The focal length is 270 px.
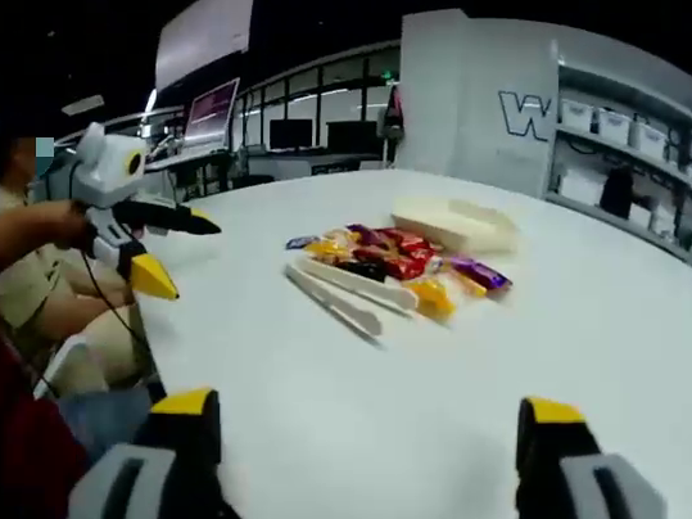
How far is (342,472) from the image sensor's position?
0.095 m

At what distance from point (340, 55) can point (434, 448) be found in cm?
428.5

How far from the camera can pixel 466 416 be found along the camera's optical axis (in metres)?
0.118

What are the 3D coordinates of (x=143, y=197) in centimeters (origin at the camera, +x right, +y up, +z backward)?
(-23.4, 7.4, -23.8)

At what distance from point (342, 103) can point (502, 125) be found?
92.74 inches

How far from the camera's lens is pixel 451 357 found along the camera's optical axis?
162 millimetres

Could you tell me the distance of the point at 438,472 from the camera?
90 mm

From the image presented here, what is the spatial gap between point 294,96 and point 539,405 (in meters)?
4.924

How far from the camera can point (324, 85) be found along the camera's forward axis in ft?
11.655

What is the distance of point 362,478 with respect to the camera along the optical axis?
0.091 m

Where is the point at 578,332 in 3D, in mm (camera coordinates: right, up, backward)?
(211, -64, -170)

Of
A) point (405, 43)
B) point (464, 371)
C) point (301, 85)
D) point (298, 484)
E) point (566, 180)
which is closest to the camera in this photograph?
point (298, 484)

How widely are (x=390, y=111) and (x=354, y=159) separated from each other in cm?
61.9

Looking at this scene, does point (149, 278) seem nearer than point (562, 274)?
Yes

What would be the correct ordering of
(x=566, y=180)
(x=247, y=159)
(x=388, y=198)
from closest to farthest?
(x=388, y=198) → (x=566, y=180) → (x=247, y=159)

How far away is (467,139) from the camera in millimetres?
2216

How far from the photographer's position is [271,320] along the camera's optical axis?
0.200 m

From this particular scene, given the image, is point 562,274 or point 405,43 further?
point 405,43

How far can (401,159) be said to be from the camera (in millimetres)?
2617

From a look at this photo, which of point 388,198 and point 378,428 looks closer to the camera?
point 378,428

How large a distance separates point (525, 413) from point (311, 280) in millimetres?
197

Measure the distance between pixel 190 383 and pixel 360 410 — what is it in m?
0.107

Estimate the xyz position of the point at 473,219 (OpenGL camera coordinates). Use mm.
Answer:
(226, 75, -440)
